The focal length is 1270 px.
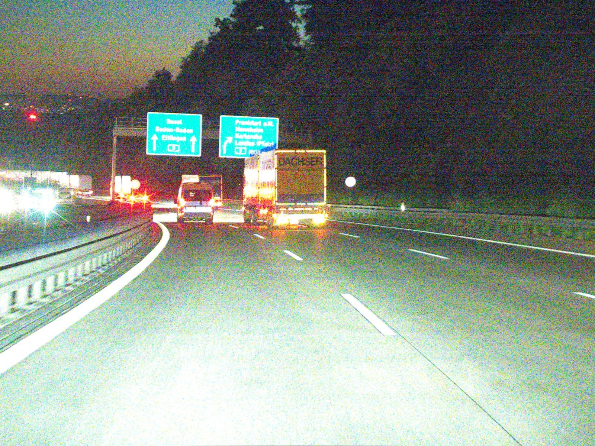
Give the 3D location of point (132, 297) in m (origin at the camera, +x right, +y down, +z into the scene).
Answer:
(-2.59, 1.17, 19.96)

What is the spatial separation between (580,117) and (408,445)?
58.7 m

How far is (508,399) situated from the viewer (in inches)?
389

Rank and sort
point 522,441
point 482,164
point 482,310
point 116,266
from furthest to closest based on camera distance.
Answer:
point 482,164 > point 116,266 > point 482,310 > point 522,441

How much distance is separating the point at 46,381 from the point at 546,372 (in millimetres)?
4364

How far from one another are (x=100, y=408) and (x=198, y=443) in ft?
5.28

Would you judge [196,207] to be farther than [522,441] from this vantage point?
Yes

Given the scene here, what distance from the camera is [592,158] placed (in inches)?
2160

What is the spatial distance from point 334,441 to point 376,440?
0.27 meters

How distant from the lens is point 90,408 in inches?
372

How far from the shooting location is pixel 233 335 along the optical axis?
14.5 meters

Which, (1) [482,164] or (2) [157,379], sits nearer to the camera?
(2) [157,379]

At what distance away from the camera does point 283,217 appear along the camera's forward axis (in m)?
62.0

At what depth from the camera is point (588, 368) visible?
38.1ft

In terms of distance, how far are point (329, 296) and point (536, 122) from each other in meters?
56.5

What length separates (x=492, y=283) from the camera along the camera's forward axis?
23.2 m

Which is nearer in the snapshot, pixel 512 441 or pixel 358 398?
pixel 512 441

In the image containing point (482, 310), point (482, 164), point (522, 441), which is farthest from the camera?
point (482, 164)

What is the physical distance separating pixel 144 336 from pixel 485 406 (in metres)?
5.83

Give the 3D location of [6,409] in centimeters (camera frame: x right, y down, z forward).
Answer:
(-213, 136, 933)

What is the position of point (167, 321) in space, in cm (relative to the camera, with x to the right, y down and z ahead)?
(-166, 125, 1621)

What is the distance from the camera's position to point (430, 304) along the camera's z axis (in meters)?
18.6

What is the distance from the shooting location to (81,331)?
49.1 feet
